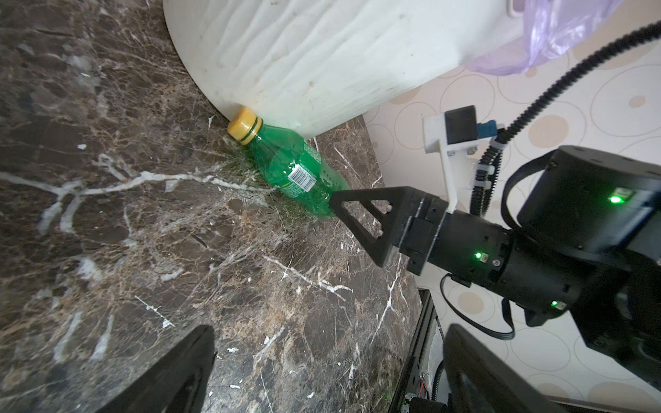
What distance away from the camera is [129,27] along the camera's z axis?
0.195 meters

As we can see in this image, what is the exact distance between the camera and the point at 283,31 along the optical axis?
0.169m

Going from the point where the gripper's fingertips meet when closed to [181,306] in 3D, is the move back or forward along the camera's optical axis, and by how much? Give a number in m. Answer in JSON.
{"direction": "forward", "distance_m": 0.084}

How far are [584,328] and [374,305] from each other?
262mm

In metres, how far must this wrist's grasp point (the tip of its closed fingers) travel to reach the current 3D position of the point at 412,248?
0.128

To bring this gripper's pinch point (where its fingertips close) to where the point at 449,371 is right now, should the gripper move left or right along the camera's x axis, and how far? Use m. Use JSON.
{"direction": "right", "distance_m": 0.048}

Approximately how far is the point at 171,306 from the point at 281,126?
18.3cm

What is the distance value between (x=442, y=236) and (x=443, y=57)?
13.7 centimetres

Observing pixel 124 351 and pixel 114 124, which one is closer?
pixel 124 351

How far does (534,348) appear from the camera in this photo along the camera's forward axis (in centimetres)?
54.4

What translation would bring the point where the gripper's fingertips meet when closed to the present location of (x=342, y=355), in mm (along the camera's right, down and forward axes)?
(20, 134, 213)

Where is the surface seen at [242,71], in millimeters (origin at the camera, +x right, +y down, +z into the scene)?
(-75, -110, 202)

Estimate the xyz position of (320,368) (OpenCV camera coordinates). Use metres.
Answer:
(-0.009, 0.180, 0.273)

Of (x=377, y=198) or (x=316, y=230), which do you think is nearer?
(x=377, y=198)

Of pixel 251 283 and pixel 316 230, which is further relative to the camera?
pixel 316 230

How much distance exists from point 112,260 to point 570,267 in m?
0.330

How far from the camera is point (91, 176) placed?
0.509 ft

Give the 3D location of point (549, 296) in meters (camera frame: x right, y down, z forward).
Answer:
(0.170, 0.065, 0.177)

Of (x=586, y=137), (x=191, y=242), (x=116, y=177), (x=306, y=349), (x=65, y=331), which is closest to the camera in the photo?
(x=65, y=331)

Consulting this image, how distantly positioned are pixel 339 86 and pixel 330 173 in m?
0.101

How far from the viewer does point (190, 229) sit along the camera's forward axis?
0.196 meters

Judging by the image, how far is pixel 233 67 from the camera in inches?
7.95

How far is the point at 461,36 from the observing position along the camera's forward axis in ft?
0.531

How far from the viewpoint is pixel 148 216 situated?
6.90 inches

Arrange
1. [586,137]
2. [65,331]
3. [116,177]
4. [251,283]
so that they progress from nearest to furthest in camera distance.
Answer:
[65,331]
[116,177]
[251,283]
[586,137]

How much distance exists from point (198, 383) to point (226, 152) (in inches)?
7.97

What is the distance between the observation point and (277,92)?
8.26 inches
